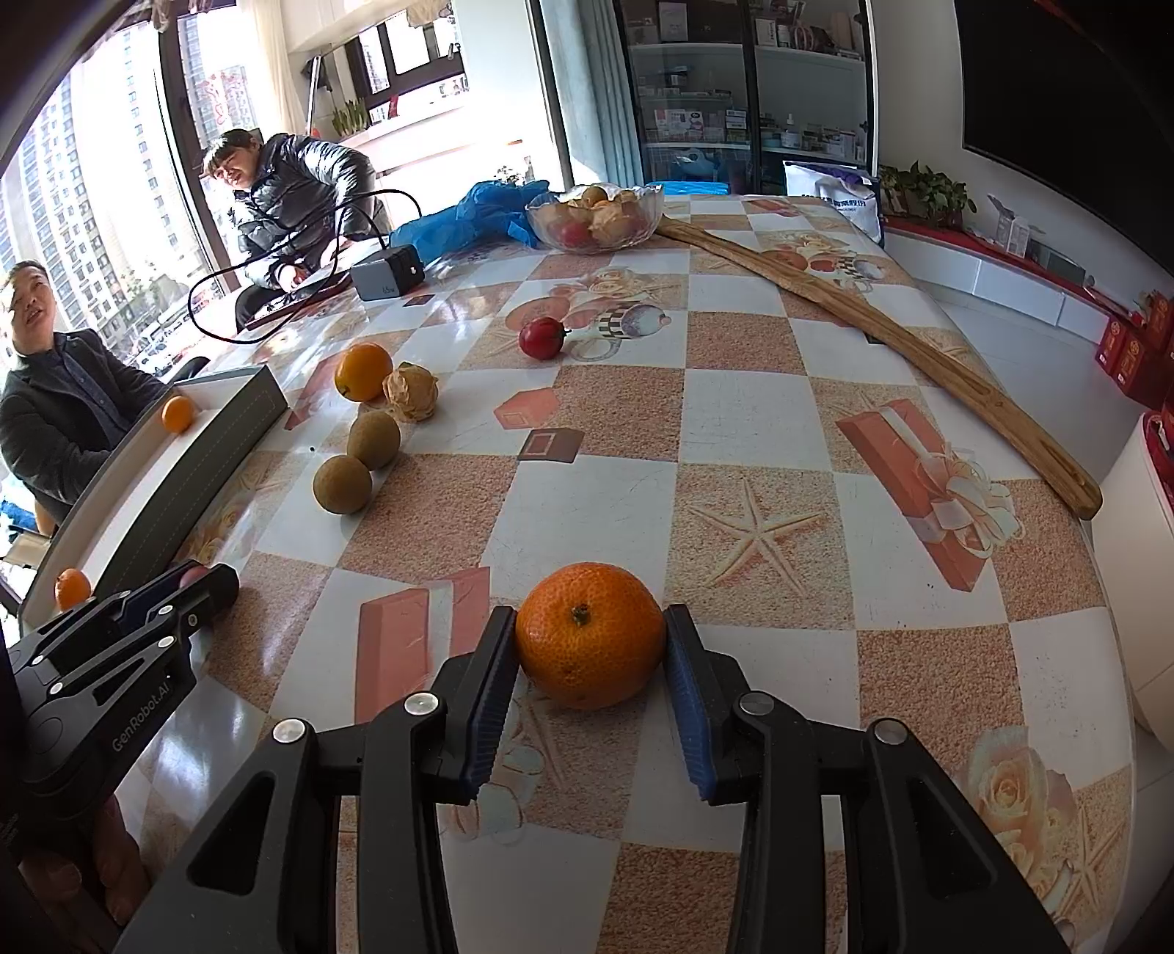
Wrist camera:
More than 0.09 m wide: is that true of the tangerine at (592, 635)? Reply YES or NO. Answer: NO.
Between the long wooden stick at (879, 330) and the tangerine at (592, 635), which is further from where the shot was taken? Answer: long wooden stick
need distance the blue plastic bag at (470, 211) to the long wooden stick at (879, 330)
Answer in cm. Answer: 38.5
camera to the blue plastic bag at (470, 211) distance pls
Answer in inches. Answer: 14.8
